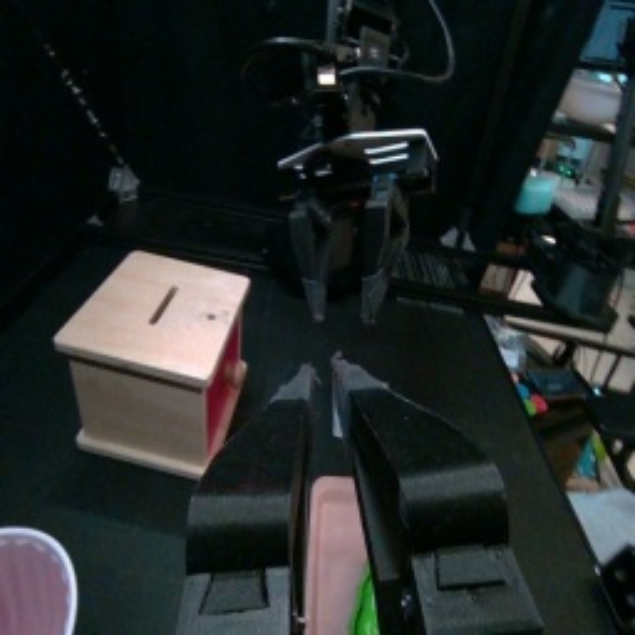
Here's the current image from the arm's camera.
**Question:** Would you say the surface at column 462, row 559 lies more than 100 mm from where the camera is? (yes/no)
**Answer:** No.

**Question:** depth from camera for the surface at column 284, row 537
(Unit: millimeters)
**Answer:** About 70 mm.

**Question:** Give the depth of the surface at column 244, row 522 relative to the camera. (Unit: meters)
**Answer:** About 0.070 m.

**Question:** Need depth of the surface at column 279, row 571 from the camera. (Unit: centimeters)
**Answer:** About 7.0 cm.

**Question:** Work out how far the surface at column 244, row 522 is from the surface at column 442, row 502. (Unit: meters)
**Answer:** About 0.037 m.

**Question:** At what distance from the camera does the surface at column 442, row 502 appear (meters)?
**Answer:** About 0.072 m.

